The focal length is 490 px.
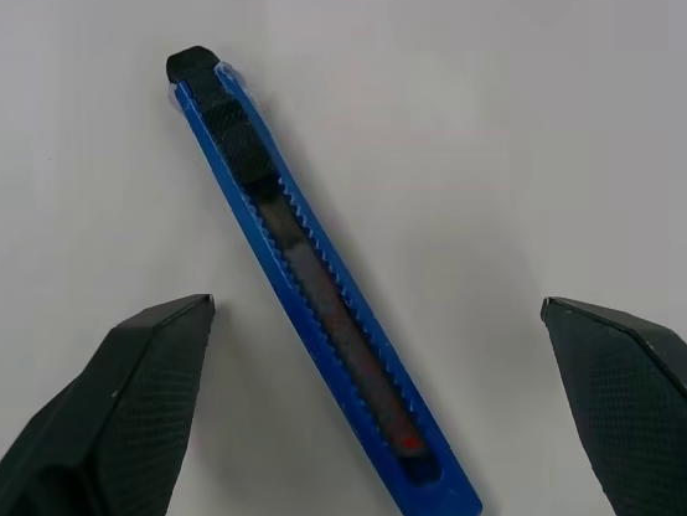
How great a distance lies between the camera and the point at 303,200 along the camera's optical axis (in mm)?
110

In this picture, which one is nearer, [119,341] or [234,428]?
[119,341]

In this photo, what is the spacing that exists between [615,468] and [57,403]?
0.269 feet

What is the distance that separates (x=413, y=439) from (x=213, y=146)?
0.076 m

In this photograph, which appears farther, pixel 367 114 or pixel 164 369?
pixel 367 114

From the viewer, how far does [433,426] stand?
0.098 meters

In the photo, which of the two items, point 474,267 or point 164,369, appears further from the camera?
point 474,267

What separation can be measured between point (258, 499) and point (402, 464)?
3.0cm

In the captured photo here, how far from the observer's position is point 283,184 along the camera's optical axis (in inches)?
4.32

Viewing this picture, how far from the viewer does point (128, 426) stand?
64 millimetres

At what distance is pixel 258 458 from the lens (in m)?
0.101

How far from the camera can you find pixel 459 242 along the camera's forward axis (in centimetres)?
11.5

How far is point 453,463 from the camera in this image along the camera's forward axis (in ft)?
0.319

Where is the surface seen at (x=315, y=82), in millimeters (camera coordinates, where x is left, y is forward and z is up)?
(7, 123, 44)

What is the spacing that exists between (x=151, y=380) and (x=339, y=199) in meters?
0.062

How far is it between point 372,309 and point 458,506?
0.145 ft

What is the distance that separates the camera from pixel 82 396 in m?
0.062

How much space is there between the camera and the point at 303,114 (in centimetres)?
12.0

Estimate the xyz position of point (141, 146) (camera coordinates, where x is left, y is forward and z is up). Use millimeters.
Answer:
(47, 116, 26)

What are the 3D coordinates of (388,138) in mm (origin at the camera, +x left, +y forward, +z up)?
(-11, 120, 29)

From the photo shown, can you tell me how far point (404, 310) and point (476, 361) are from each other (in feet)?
0.064
